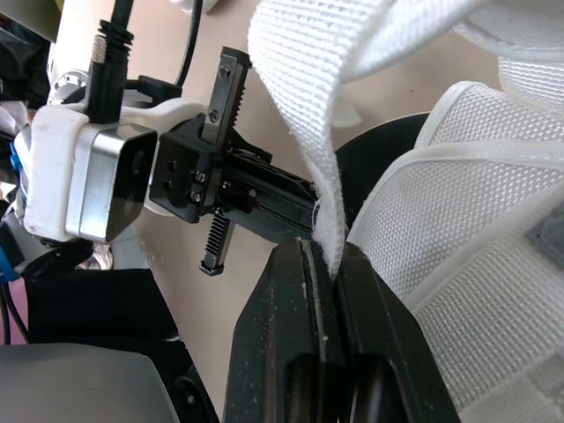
**Question:** Along the viewing direction, how far away is the strap at (x=300, y=107)? Answer in millimetres. Answer in a sentence.
**Answer:** It's roughly 66 mm from the lens.

**Question:** Could you figure out which of the point at (x=215, y=128) and the point at (x=545, y=296) is farther away? Answer in a sentence.
**Answer:** The more distant is the point at (x=215, y=128).

**Question:** What depth would a depth sensor at the camera report for the point at (x=36, y=226)? Answer in millimetres. Tell me briefly.
**Answer:** Close to 122 mm.

**Question:** The strap at (x=300, y=107) to the point at (x=545, y=296), how far? Answer in millimetres. Tell me briefly.
**Answer:** Close to 65 mm.

**Question:** The point at (x=278, y=65): less than 38 mm from camera?
**Answer:** No.

